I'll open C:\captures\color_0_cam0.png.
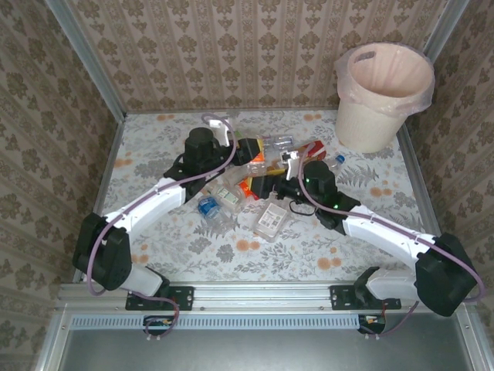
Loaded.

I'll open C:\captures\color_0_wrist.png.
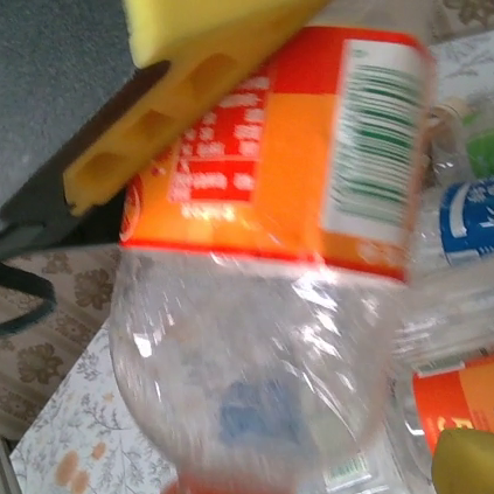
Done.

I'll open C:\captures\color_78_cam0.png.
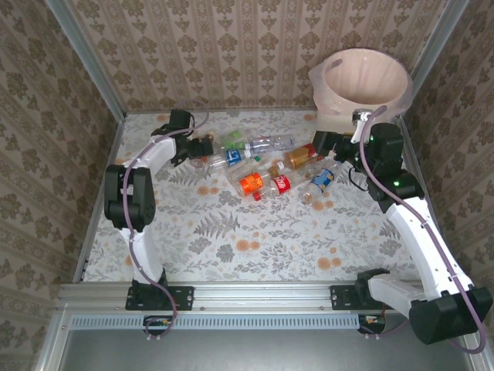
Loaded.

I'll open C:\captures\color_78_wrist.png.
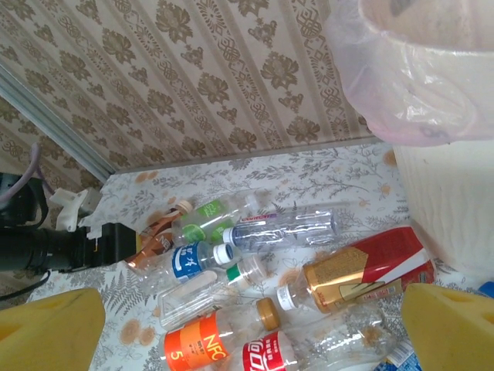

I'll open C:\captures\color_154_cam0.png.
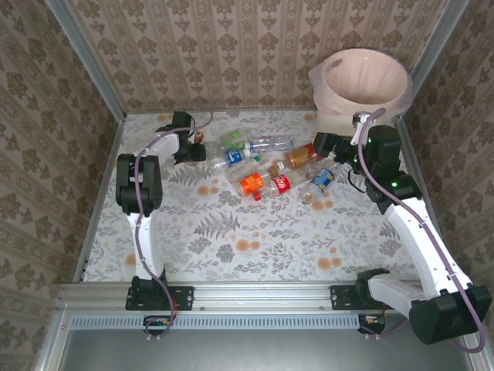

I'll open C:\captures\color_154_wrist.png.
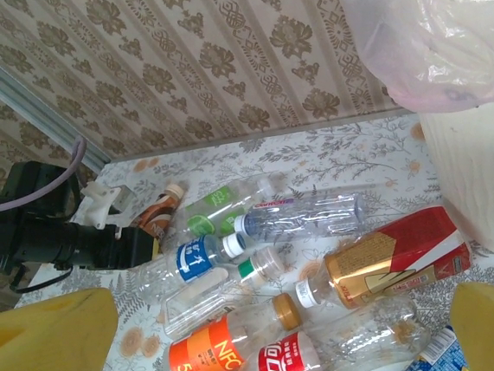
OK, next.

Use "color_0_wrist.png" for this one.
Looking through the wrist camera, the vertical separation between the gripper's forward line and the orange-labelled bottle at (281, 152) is 59 mm up.
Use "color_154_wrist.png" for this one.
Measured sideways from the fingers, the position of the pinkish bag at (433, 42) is 85 mm to the right.
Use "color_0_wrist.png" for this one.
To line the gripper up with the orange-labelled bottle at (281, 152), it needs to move 12 mm to the right.
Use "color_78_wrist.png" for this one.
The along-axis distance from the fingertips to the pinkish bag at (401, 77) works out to 134 mm.
